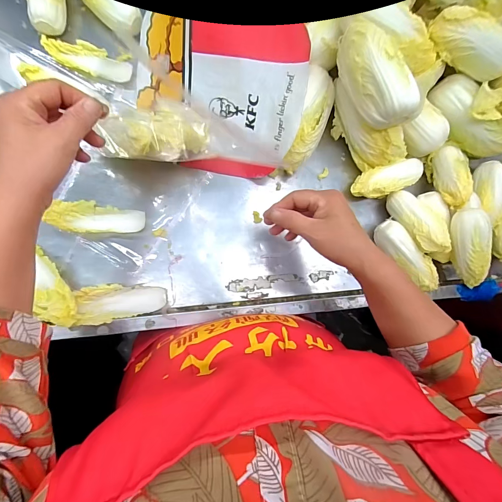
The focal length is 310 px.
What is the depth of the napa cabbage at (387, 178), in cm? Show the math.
Endpoints: (350, 190), (423, 170)
Real size ≈ 12.2 cm
Size in pixels = sqrt((423 - 350)^2 + (190 - 170)^2) = 76 px
Distance from the camera = focal length * real size / size in pixels = 310 * 12.2 / 76 = 49.8 cm
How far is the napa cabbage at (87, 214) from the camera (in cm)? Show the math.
Endpoints: (43, 214), (145, 220)
Real size ≈ 14.5 cm
Size in pixels = sqrt((145 - 43)^2 + (220 - 214)^2) = 102 px
Distance from the camera = focal length * real size / size in pixels = 310 * 14.5 / 102 = 44.1 cm
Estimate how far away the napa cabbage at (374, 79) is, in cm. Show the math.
Endpoints: (351, 21), (405, 123)
Real size ≈ 15.0 cm
Size in pixels = sqrt((405 - 351)^2 + (123 - 21)^2) = 115 px
Distance from the camera = focal length * real size / size in pixels = 310 * 15.0 / 115 = 40.4 cm
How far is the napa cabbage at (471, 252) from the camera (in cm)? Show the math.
Endpoints: (471, 208), (471, 287)
Real size ≈ 11.9 cm
Size in pixels = 287 - 208 = 79 px
Distance from the camera = focal length * real size / size in pixels = 310 * 11.9 / 79 = 46.7 cm
